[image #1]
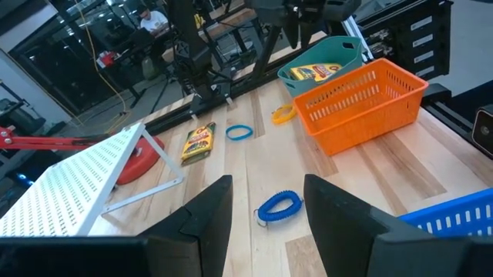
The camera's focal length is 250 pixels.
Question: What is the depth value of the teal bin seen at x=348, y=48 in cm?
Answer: 51.5 cm

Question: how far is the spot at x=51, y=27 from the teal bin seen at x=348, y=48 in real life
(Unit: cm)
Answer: 470.0 cm

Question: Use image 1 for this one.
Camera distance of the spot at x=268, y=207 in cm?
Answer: 32.9 cm

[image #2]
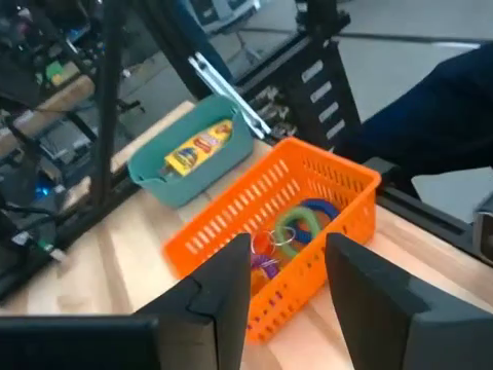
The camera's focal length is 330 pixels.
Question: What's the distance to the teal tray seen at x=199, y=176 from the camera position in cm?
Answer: 40.2 cm

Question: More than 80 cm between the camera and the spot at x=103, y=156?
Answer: no

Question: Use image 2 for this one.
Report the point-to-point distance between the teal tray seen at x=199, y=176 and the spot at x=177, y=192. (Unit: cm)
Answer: 3.3 cm

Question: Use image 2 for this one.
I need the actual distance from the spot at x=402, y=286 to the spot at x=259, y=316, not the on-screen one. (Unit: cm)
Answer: 16.3 cm

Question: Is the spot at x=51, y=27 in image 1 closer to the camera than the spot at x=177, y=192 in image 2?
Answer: no

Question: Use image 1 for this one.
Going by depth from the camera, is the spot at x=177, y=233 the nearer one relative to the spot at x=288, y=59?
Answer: yes

